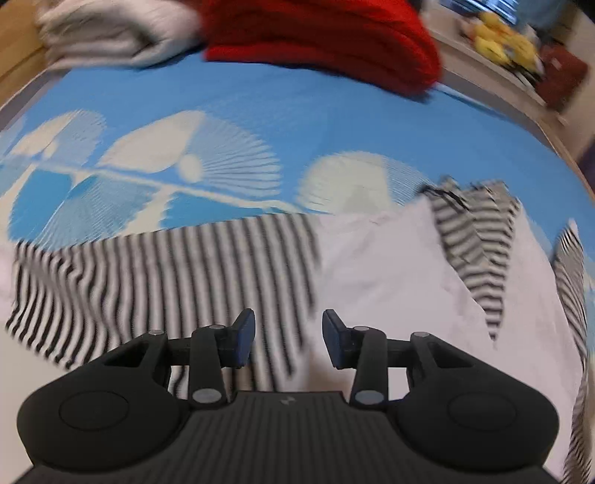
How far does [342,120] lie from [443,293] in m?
0.335

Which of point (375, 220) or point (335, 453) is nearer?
point (335, 453)

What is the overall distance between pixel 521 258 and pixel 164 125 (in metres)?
0.588

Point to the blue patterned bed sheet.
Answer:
(260, 111)

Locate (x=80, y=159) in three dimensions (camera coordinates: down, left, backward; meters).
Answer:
(-0.143, 0.339, -0.329)

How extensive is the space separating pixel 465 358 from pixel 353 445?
5.1 centimetres

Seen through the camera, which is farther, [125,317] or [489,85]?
[489,85]

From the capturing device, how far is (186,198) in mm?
315

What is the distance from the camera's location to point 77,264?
241mm

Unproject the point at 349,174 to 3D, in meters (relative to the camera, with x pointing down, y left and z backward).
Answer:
(-0.105, -0.080, -0.375)

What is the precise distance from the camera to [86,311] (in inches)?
8.67

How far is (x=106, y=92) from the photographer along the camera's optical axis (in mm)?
437

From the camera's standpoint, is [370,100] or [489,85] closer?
[370,100]

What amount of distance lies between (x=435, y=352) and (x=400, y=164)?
1.276ft

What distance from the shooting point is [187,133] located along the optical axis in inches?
14.92

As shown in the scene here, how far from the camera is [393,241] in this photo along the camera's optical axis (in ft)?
0.968

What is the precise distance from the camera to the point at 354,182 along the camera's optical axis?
36.7cm

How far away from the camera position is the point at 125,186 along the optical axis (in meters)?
0.313
